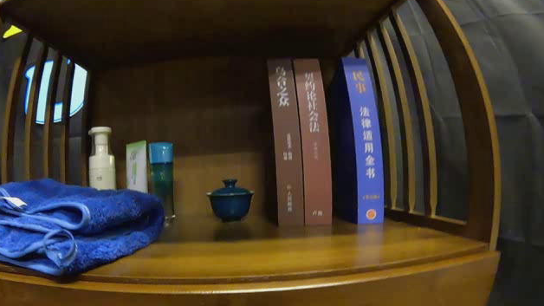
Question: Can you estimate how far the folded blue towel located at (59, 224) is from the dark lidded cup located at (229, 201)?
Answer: about 247 millimeters

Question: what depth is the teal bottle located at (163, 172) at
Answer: about 398 millimeters

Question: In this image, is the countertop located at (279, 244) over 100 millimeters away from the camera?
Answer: yes

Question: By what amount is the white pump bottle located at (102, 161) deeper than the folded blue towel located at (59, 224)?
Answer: about 213 millimeters

